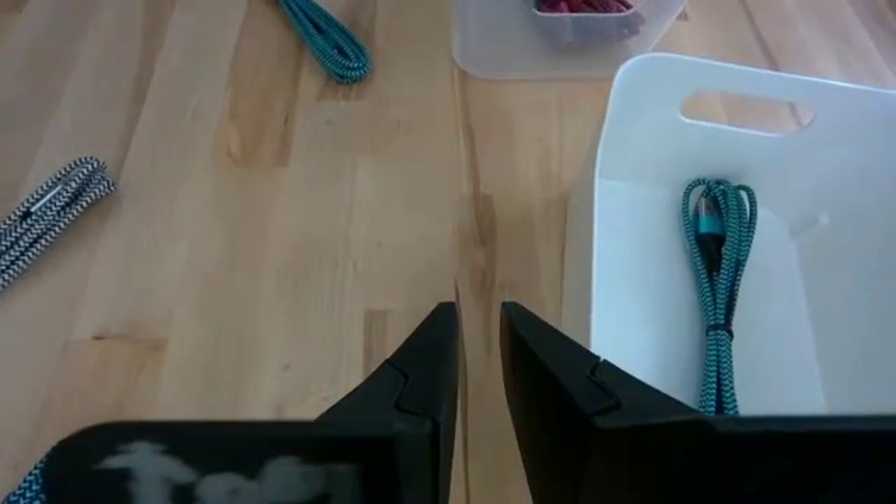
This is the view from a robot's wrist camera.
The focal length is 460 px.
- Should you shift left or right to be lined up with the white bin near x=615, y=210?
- right
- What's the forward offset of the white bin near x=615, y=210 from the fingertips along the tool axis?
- That'd be 5.5 inches.
